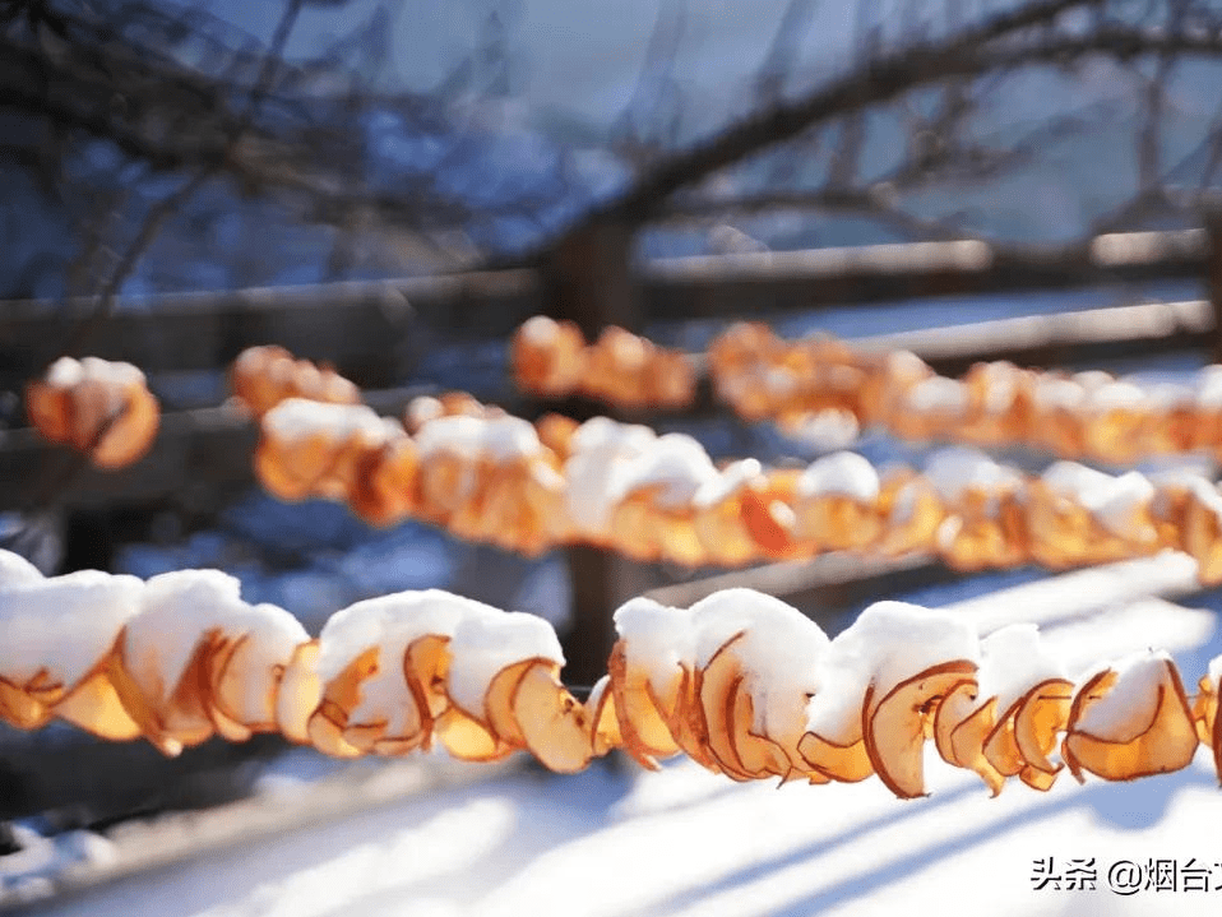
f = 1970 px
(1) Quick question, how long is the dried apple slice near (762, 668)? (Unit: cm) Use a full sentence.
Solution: The true length of the dried apple slice near (762, 668), not its pixel size, is 7.5 centimeters.
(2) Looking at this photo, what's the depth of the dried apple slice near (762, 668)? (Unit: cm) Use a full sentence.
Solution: The photo places the dried apple slice near (762, 668) at a depth of 76.0 centimeters.
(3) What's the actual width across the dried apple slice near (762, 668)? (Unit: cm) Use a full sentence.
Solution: To grasp the dried apple slice near (762, 668), the gripper must open about 5.2 centimeters.
